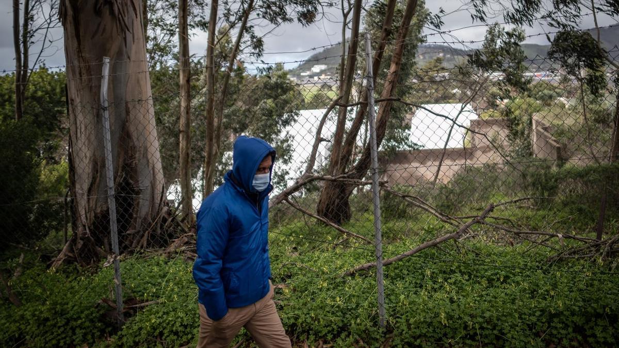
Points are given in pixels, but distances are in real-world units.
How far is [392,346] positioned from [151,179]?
12.5 feet

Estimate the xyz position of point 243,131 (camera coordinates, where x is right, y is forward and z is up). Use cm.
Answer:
(-186, 1414, 120)

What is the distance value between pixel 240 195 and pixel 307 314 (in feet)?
5.48

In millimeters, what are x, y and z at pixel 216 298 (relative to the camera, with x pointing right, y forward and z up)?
(-483, 2609, -647)

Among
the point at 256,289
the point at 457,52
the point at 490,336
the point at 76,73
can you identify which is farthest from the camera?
the point at 457,52

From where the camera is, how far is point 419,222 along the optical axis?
7461 millimetres

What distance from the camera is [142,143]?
6090mm

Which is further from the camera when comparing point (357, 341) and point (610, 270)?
point (610, 270)

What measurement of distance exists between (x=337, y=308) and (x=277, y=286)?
2.37ft

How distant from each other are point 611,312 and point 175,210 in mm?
4776

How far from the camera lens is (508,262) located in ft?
15.8

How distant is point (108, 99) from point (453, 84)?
3819mm

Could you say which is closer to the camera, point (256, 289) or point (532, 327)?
point (256, 289)

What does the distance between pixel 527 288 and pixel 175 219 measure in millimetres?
4165

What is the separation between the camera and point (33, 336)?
4.19m

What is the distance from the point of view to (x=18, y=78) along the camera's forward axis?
11.0 meters

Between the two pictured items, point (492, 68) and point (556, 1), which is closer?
point (492, 68)

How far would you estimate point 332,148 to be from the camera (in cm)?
732

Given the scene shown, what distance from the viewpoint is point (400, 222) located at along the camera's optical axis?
7.98 metres

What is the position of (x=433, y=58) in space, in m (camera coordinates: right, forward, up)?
(4.06, 16.53, 3.81)

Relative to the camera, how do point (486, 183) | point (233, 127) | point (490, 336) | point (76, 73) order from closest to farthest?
point (490, 336), point (76, 73), point (486, 183), point (233, 127)

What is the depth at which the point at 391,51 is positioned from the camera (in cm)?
1266

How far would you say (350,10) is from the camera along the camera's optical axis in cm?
1416
